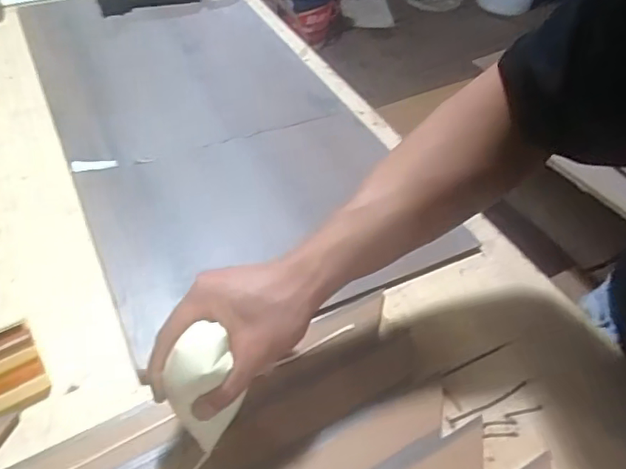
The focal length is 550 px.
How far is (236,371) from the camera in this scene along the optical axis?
1.207ft

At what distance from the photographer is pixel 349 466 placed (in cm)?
43.1

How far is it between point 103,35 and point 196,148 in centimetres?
36.1

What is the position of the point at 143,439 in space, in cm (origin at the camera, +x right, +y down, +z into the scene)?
(-13.1, 15.5, 41.8)

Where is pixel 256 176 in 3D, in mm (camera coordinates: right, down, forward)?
(-70, -71, 646)

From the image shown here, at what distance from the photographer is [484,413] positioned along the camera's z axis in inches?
19.13

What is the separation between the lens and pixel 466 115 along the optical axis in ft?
1.374

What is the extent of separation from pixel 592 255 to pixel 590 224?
82mm

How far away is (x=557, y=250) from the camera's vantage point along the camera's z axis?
1580 mm

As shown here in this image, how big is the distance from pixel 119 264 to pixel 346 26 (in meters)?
2.427

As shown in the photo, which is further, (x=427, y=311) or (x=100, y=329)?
(x=427, y=311)

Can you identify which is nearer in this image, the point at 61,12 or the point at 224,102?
the point at 224,102

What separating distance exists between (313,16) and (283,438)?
93.56 inches

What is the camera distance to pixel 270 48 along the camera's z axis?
86.1cm

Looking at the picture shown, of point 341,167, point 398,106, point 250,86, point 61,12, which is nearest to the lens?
point 341,167

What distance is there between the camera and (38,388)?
0.440 m

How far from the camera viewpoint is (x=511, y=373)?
20.13 inches

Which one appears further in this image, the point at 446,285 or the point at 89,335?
the point at 446,285

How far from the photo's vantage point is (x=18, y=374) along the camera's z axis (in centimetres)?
44.4

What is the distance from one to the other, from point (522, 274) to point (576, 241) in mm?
1100

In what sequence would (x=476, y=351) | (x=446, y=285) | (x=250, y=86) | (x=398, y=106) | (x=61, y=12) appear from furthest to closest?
(x=398, y=106) > (x=61, y=12) > (x=250, y=86) > (x=446, y=285) > (x=476, y=351)

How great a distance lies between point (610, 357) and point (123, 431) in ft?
1.441

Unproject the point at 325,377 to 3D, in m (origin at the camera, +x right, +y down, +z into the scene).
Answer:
(0.008, 0.120, 0.477)
